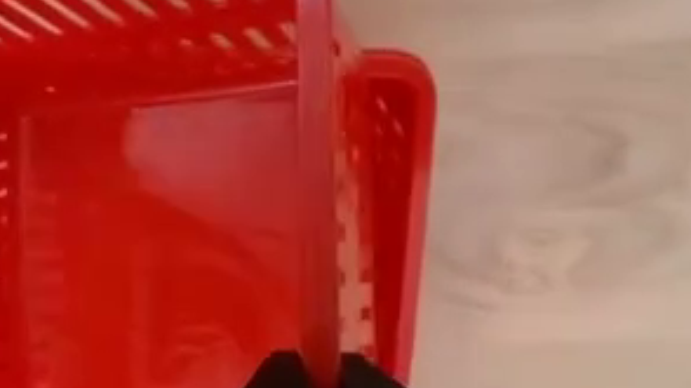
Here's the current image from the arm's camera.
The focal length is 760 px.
- Estimate the distance from the camera to the spot at pixel [478, 222]. I need it in centimetres. Leave out the unit.
= 24.3
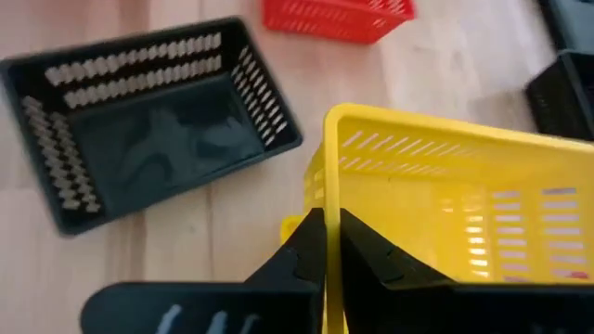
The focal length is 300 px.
- Estimate the distance from the camera to the spot at pixel [141, 18]. I need it in centimetres. Leave out the unit.
= 26.1
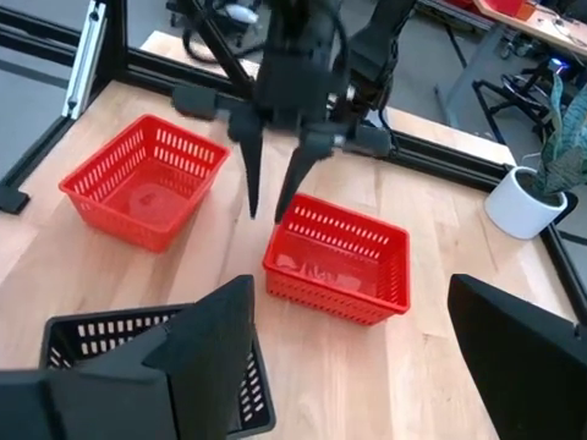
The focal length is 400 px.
- Estimate the distance from the camera to the spot at pixel [275, 58]. I need it in centimetres. Leave out the unit.
= 29.0
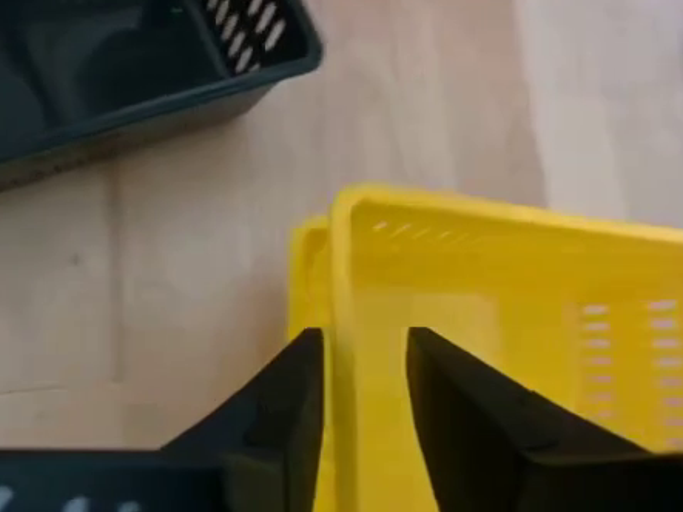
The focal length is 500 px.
- Estimate the distance from the camera to the spot at pixel [233, 417]. I need it in centimetres. Leave out the unit.
= 6.4
